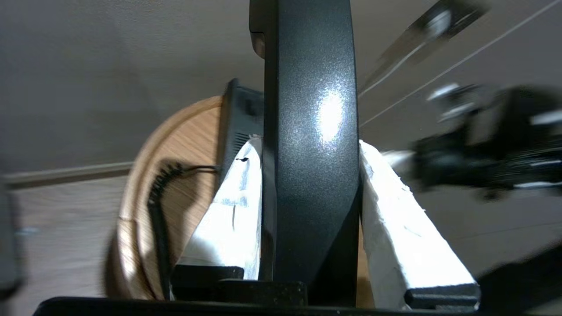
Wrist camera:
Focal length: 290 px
Comparing how far the black phone handset near (x=307, y=132) and the surface at (x=77, y=260) are from the camera, the nearer is the black phone handset near (x=307, y=132).
Comparing how far the surface at (x=345, y=109) and the surface at (x=50, y=15) are from the camera, the nearer is the surface at (x=345, y=109).
Comparing how far the surface at (x=322, y=19) and the surface at (x=392, y=215) are from the camera, the nearer is the surface at (x=392, y=215).
